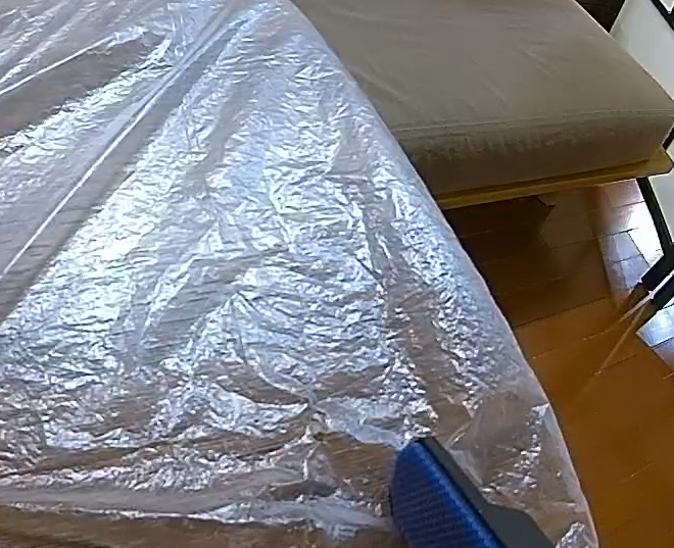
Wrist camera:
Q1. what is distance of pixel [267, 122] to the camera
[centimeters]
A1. Looks like 15.8 centimeters.

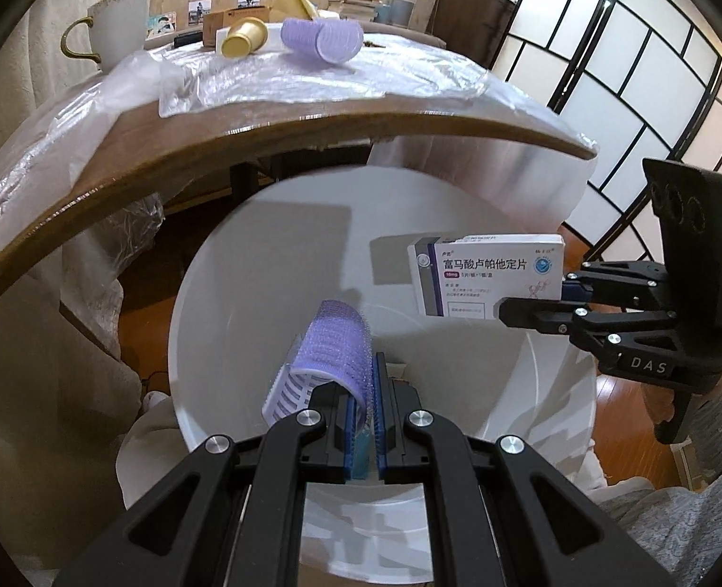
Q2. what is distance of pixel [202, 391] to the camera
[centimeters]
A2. Looks like 12.0 centimeters.

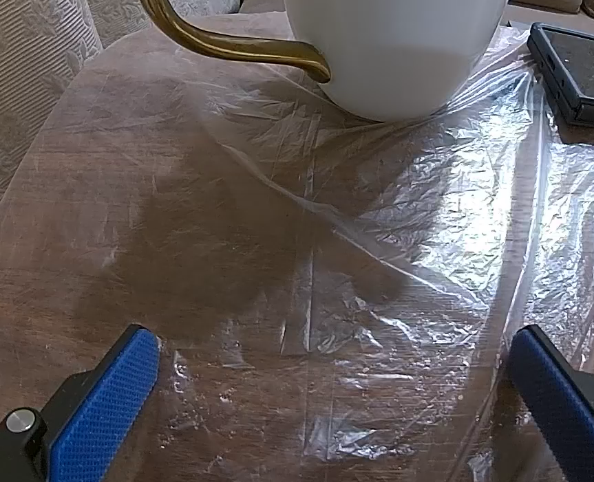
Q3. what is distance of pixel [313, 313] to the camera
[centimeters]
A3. Looks like 11.8 centimeters.

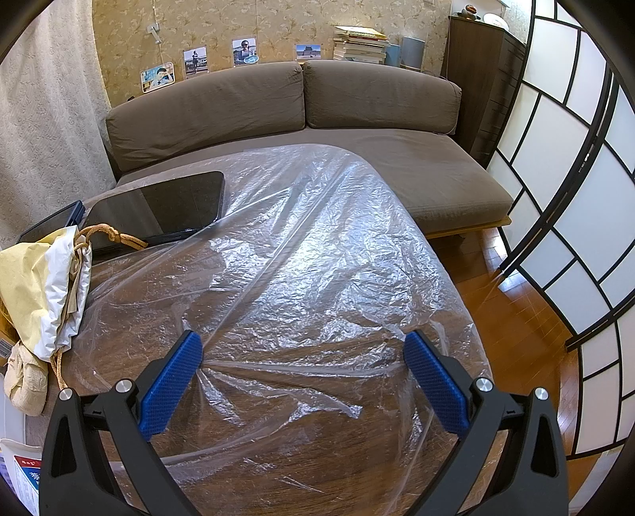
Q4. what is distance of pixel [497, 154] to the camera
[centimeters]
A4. Looks like 103.0 centimeters.

